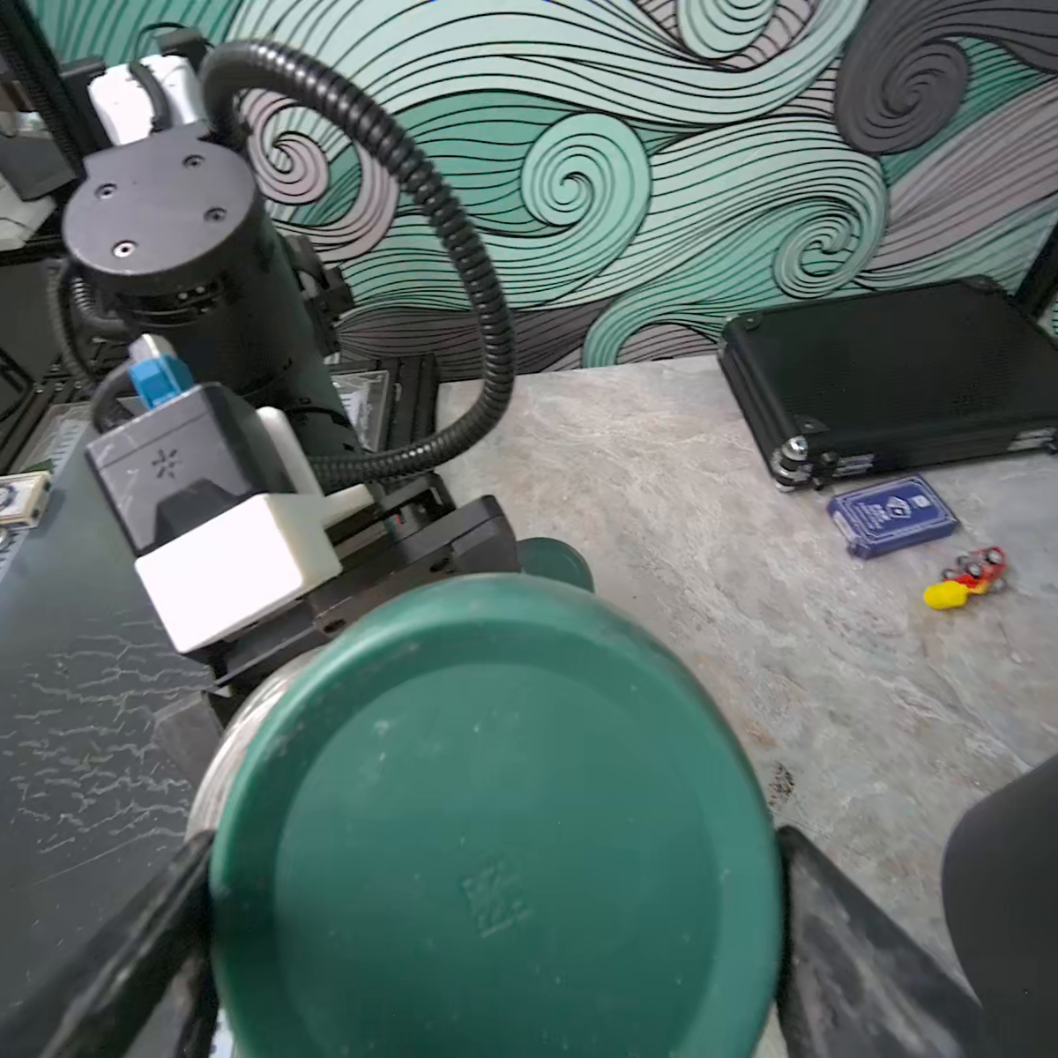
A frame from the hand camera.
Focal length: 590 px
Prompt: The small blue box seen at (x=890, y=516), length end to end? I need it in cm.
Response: Roughly 10.1 centimeters.

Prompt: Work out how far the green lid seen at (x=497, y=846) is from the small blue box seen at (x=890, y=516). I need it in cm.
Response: Roughly 60.7 centimeters.

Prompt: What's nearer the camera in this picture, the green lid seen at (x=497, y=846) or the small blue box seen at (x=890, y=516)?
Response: The green lid.

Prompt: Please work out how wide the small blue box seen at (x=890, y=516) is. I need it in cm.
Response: Roughly 6.1 centimeters.

